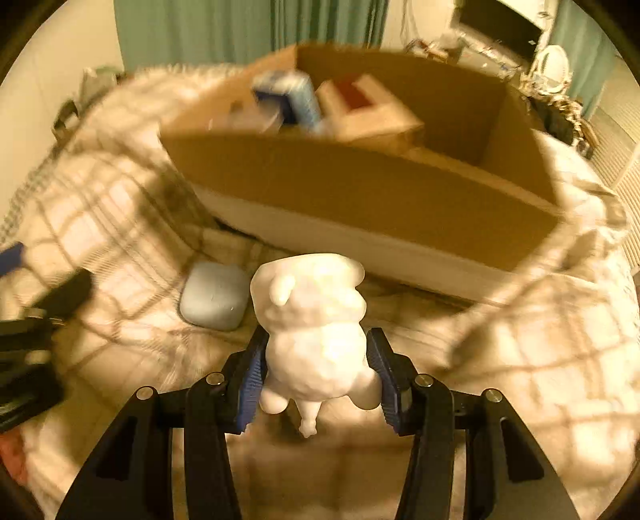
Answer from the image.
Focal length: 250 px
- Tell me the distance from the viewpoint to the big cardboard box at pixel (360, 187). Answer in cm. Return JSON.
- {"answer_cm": 9.1}
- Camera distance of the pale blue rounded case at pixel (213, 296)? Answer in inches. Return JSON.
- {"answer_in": 6.3}
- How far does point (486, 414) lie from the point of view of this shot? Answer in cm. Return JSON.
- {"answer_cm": 5.3}
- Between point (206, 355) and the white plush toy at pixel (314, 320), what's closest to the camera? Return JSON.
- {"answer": "white plush toy at pixel (314, 320)"}
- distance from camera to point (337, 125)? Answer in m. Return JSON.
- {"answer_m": 0.089}
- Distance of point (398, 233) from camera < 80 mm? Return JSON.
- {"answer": false}
